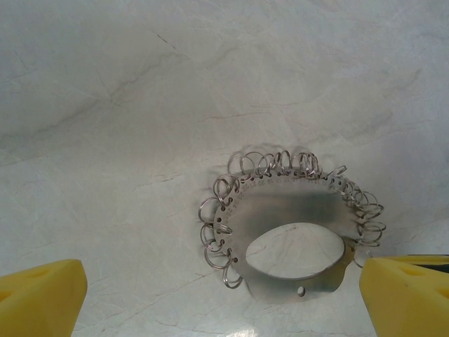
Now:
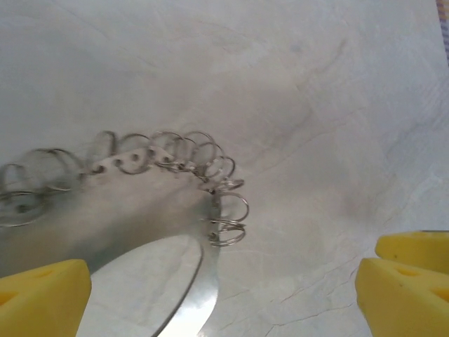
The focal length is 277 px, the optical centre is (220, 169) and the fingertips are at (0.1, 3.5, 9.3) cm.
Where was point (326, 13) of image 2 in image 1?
[407, 50]
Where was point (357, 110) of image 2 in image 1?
[425, 121]
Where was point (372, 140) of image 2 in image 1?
[435, 144]
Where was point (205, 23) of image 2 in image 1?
[332, 48]
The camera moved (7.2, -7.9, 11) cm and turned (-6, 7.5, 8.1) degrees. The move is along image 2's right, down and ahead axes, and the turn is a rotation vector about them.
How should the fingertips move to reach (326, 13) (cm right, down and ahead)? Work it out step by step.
In image 1: (407, 50)
Lens distortion: small, but there's too little parallax to triangulate reliably
Depth by eye ≈ 26.0 cm
Right of the camera ≈ 10.1 cm
Down from the camera ≈ -14.8 cm
From the fingertips = (right, down, depth) - fingertips = (10.1, -14.8, 26.0) - (0.1, 3.5, 9.3) = (10.0, -18.3, 16.7) cm
Is that point where the fingertips would close? no
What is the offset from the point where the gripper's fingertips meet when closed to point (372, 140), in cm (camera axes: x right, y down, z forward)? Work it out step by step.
In image 1: (435, 144)
Lens distortion: small
Corrected for the turn = (435, 144) rotated by (6, -7.5, -8.1) degrees = (378, 92)
Disparity in y = 92 - 140 = -48 px
Pixels from centre = 92 - 169 = -77 px
Depth = (focal length · move down - pixels from centre · move ahead) / disparity = (277 · (-7.9) - (-77) · 11) / (-48) = (-2188.3 - (-847)) / (-48) = -1341.3 / (-48) = 27.9 cm
Right of the camera ≈ 15.5 cm
Down from the camera ≈ -3.0 cm
From the fingertips = (right, down, depth) - fingertips = (15.5, -3.0, 27.9) - (0.1, 3.5, 9.3) = (15.4, -6.5, 18.6) cm
Is that point where the fingertips would close? no
